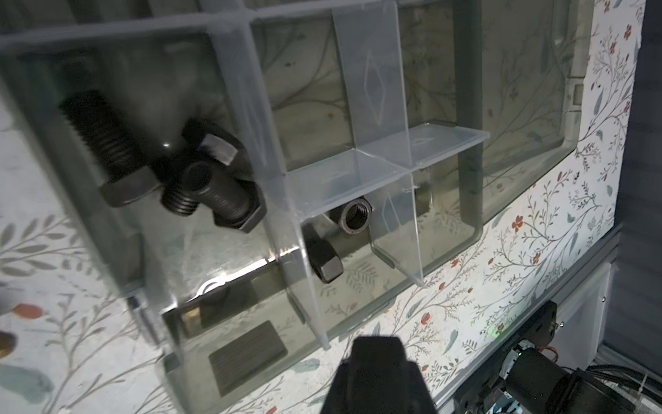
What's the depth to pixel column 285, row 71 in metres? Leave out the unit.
0.176

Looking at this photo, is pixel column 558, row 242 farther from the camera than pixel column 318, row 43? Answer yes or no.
yes

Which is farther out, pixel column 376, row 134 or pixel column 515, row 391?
pixel column 515, row 391

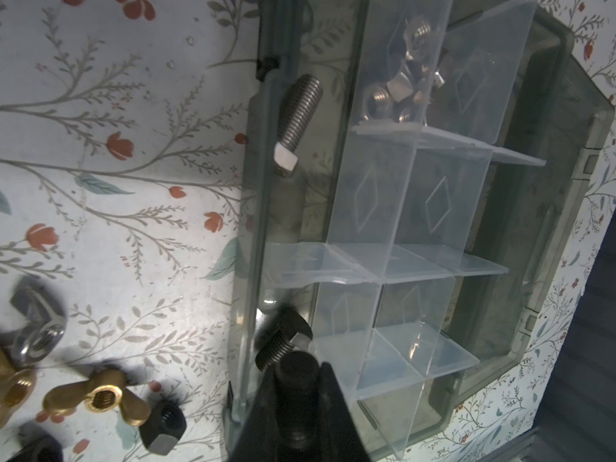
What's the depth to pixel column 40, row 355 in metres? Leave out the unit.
0.118

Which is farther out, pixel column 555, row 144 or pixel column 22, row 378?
pixel column 555, row 144

